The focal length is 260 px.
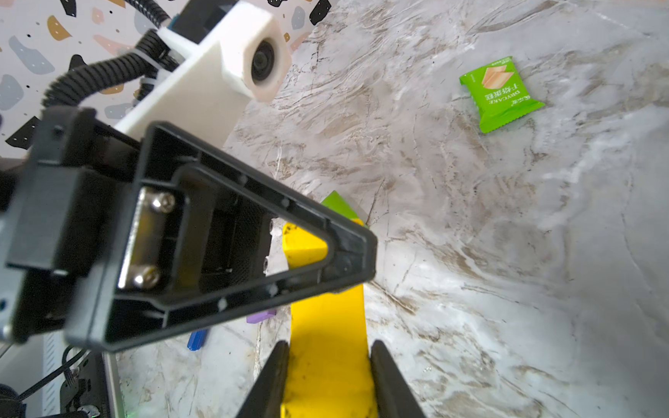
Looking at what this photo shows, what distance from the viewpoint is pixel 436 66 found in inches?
13.33

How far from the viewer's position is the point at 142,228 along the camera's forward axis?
78 millimetres

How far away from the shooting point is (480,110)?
10.92 inches

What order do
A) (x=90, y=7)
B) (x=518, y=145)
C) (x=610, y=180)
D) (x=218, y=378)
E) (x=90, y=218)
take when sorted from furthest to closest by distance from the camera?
(x=90, y=7)
(x=218, y=378)
(x=518, y=145)
(x=610, y=180)
(x=90, y=218)

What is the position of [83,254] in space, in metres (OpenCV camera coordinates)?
(-0.073, 0.012, 0.074)

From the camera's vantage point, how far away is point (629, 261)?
19.5cm

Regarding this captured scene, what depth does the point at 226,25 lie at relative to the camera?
11.6 cm

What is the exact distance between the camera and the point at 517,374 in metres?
0.19

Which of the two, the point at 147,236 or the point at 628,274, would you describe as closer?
the point at 147,236

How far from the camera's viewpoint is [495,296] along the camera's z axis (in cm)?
21.7

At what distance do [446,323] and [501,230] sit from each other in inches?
3.64

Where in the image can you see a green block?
(336,204)

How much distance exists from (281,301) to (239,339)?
0.26 m

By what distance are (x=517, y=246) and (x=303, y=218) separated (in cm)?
21.8

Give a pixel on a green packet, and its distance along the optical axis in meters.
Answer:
[499, 94], 0.271 meters

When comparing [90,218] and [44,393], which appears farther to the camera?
[44,393]

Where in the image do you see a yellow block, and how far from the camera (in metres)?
(328, 345), 0.086 metres

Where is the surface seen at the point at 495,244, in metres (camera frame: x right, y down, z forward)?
(0.143, 0.029, 0.232)

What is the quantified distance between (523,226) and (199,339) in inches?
14.08

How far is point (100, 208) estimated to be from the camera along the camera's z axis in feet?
0.25
